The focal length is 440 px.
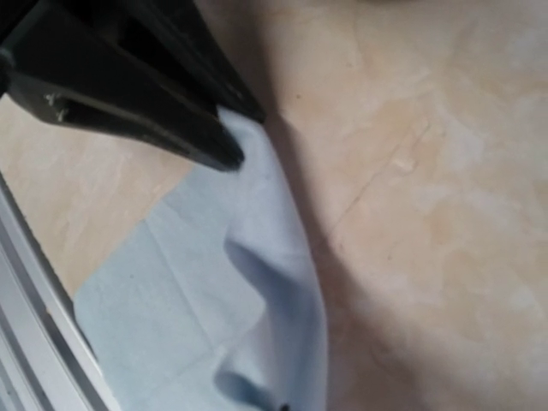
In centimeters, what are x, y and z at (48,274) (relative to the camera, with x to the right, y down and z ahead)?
(-10.8, 3.3, 19.8)

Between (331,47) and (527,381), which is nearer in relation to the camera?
(527,381)

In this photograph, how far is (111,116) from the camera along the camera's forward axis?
152mm

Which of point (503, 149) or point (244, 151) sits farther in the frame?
point (244, 151)

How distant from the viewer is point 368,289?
0.430 feet

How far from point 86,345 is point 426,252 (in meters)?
0.146

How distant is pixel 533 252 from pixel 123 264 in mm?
150

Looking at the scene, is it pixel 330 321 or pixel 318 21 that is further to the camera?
pixel 318 21

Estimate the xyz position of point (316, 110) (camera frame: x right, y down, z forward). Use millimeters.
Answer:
(16, -33, 150)

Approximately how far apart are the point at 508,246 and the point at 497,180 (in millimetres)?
20

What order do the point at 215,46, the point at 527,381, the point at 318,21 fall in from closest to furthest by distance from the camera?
the point at 527,381 < the point at 215,46 < the point at 318,21

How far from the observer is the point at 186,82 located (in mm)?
153

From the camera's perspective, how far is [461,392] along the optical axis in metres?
0.114

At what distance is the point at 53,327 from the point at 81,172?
0.247ft

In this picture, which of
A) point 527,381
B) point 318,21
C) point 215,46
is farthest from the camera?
point 318,21

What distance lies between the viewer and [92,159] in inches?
7.73

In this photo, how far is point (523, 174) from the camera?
0.117 meters

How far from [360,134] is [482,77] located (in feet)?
0.143

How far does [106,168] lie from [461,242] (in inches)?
5.91

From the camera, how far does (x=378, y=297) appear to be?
12.9cm

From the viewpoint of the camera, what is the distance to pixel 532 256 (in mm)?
112

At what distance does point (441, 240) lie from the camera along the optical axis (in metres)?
0.124

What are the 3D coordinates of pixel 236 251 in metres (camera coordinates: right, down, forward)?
(-0.011, 0.016, 0.150)
